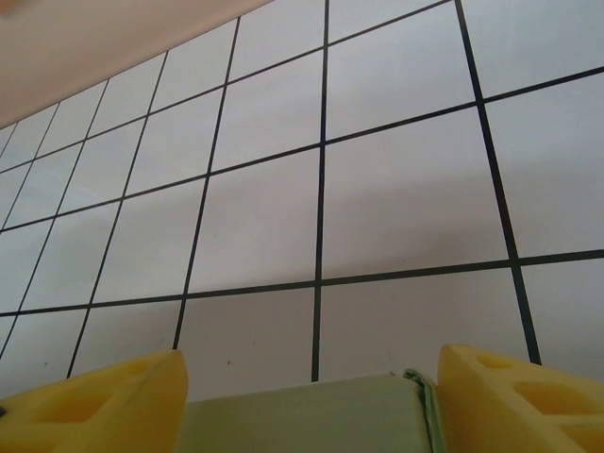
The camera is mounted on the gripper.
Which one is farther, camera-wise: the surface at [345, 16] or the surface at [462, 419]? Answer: surface at [345, 16]
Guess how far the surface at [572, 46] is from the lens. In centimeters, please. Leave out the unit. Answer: 20.5
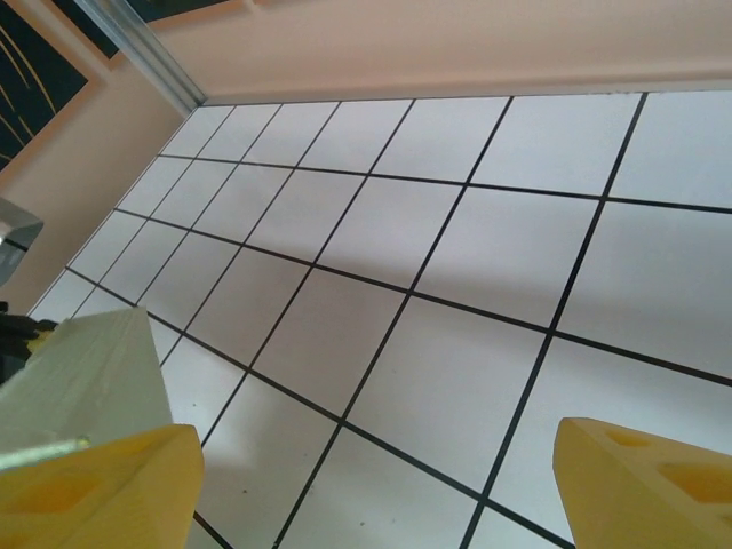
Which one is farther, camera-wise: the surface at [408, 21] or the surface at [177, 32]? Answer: surface at [177, 32]
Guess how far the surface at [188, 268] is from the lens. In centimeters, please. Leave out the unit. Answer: 46.7
